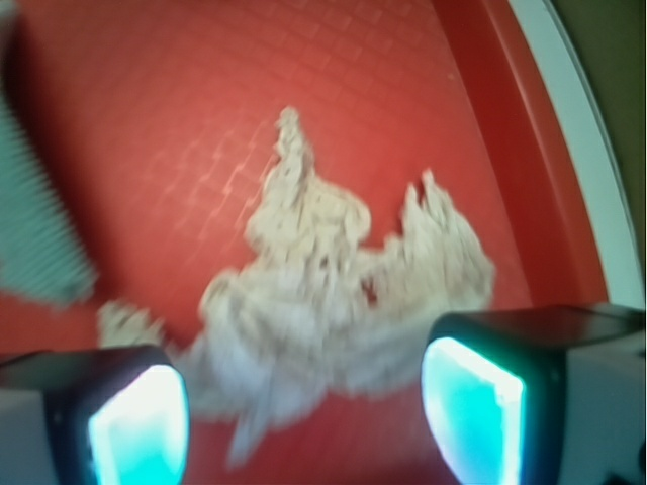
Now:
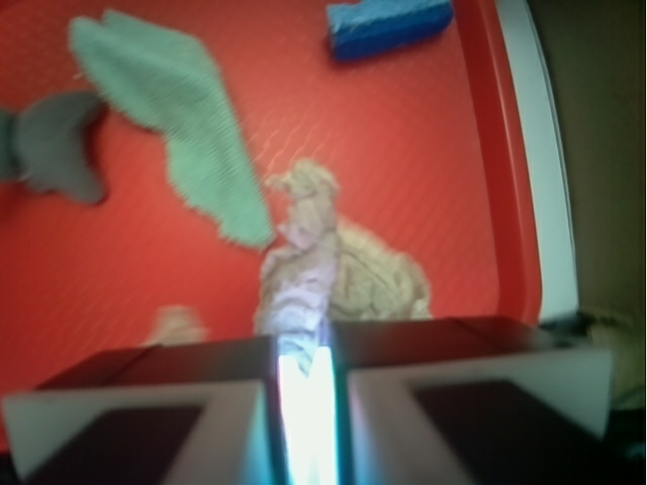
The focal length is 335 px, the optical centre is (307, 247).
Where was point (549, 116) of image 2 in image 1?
[560, 30]
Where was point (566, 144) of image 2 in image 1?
[595, 70]
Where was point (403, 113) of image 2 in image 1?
[318, 31]
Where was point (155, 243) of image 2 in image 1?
out of view
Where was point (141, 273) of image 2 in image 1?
out of view
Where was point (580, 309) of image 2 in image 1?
out of view
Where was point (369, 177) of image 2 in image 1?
[270, 148]
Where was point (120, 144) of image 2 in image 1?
out of view
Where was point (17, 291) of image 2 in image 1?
out of view
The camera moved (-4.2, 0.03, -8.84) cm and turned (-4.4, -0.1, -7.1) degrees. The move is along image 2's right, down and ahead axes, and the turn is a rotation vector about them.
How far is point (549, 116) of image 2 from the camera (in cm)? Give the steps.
Match in image 1: (560, 30)
Lens distortion: too large to triangulate
Depth ≈ 20.4 cm
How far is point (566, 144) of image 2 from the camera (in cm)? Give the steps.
Match in image 1: (595, 70)
Lens distortion: too large to triangulate
Depth ≈ 20.5 cm
